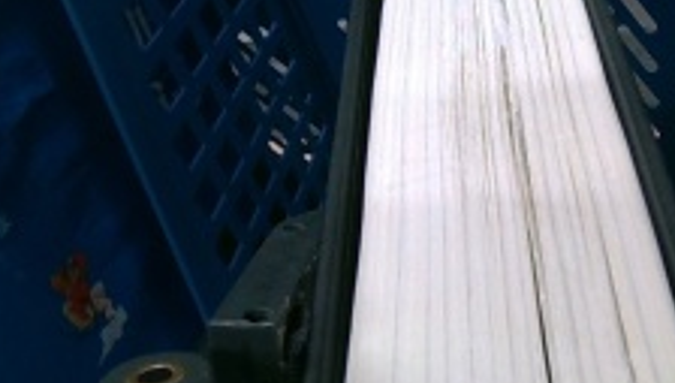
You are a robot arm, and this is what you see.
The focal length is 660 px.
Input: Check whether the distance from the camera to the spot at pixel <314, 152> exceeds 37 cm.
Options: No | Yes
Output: No
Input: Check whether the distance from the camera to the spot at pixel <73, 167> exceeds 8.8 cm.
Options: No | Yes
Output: Yes
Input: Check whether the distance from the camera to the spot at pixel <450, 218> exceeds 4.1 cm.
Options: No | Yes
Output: Yes
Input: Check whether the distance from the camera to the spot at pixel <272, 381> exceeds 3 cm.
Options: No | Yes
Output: Yes
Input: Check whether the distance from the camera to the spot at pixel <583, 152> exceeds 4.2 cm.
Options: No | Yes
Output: Yes
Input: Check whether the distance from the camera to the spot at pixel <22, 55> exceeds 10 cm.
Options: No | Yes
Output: Yes
